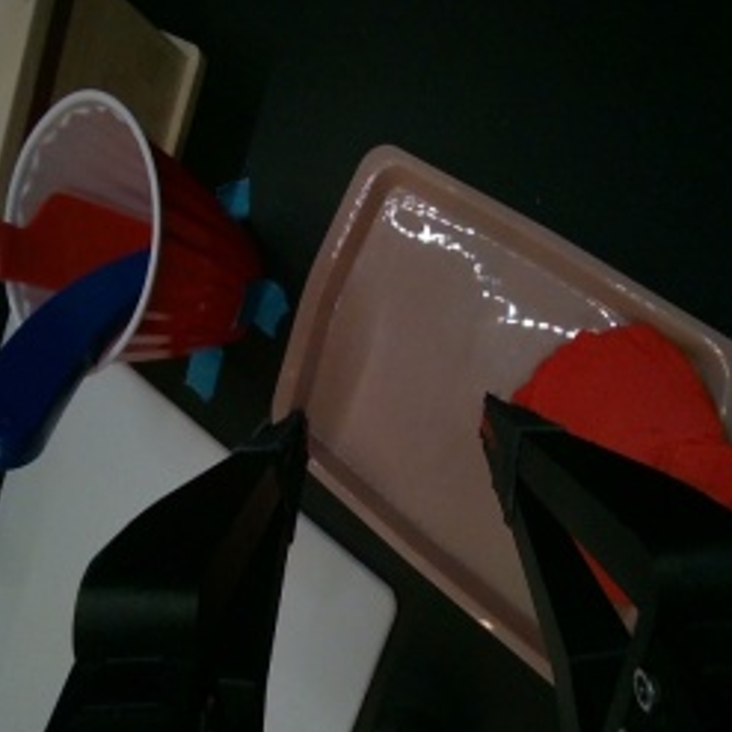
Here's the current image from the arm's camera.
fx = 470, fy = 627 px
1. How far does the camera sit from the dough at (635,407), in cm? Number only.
20.3
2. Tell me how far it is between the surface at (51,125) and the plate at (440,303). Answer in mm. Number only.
193
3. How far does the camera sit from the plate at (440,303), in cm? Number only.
25.1
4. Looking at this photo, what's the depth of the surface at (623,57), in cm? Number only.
22.3
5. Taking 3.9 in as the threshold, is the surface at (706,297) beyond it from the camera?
yes
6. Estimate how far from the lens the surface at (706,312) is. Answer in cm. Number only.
20.5
